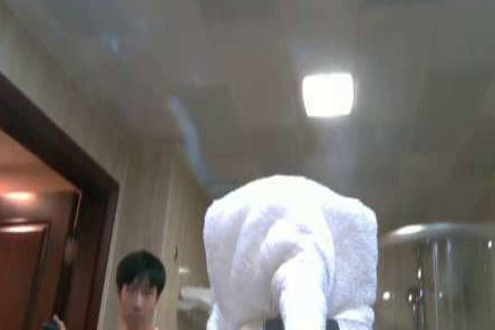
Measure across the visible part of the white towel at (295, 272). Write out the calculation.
Real span ≈ 11.0 cm
Edge pixels: (209, 272), (376, 272)
Apparent span = 376 - 209 = 167 px
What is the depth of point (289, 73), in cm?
163.9
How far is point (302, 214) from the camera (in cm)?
21.3
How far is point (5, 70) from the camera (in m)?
1.377
